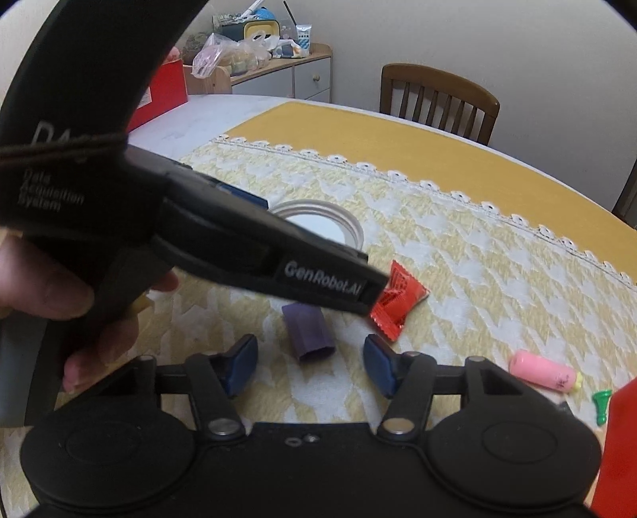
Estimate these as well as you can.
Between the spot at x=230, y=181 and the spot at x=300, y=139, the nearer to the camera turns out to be the spot at x=230, y=181.
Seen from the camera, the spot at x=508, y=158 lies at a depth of 13.7 in.
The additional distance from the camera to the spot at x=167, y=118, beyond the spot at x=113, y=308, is 14.6 in.
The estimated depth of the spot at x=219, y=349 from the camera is 6.5 in.
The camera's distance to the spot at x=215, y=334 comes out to 6.8 in.
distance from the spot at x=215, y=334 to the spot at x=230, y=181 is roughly 7.0 in
